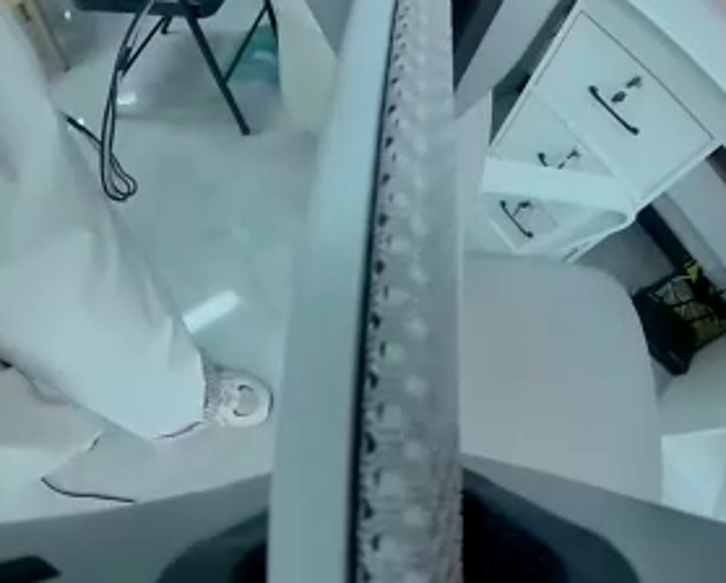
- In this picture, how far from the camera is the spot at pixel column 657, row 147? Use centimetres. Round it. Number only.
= 50
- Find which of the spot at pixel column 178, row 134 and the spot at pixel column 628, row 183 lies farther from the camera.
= spot at pixel column 178, row 134
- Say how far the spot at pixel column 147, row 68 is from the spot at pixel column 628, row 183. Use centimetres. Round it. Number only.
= 138
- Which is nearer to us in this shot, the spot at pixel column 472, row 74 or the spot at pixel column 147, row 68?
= spot at pixel column 472, row 74
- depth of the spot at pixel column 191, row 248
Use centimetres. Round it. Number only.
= 92
